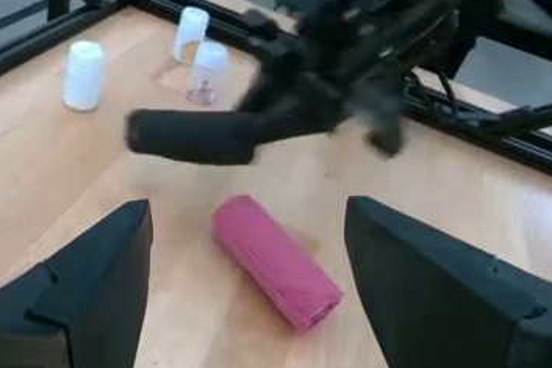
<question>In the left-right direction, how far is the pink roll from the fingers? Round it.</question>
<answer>right: 5 cm</answer>
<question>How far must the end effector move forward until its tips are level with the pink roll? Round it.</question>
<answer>18 cm</answer>
